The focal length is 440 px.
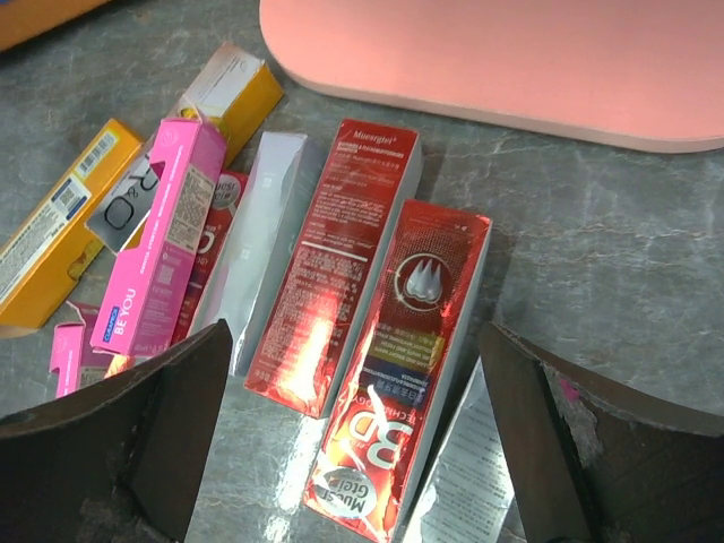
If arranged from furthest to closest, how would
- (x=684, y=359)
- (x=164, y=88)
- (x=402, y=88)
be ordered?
(x=164, y=88), (x=402, y=88), (x=684, y=359)

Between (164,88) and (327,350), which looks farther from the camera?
(164,88)

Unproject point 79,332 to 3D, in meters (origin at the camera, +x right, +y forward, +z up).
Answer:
(-0.209, 0.326, -0.044)

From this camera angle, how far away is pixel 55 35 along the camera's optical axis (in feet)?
1.54

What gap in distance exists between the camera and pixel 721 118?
0.832 ft

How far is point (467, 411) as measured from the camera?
9.65 inches

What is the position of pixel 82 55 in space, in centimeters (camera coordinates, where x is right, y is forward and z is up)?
(-28.8, 45.3, 22.4)

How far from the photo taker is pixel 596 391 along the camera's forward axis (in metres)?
0.09

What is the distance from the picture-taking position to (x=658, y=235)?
27.3 cm

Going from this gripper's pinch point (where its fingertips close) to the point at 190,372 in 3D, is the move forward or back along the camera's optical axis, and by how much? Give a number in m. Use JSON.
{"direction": "back", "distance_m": 0.035}

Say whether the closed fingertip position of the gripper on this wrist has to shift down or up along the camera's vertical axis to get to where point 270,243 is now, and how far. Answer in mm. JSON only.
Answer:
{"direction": "up", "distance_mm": 40}

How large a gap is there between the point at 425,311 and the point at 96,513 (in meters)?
0.21

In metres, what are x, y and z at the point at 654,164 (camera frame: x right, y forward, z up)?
(0.191, 0.283, 0.070)

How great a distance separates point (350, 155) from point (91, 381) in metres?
0.26

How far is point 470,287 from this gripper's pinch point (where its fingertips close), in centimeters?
12.6

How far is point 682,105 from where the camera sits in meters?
0.26

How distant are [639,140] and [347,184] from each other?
18.2cm

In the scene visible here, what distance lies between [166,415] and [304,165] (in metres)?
0.23

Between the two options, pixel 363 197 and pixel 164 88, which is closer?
pixel 363 197

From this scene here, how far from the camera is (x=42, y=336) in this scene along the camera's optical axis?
38.6 centimetres

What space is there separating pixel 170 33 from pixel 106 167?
0.546ft

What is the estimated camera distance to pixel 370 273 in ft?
0.91

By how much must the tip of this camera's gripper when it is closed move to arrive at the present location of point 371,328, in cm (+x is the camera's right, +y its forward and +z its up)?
(0.9, 11.8, -1.3)

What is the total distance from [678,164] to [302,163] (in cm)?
24.3

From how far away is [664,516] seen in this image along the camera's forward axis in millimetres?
64

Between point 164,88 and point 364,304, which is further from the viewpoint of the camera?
point 164,88

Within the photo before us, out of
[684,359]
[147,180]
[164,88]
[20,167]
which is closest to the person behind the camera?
[684,359]
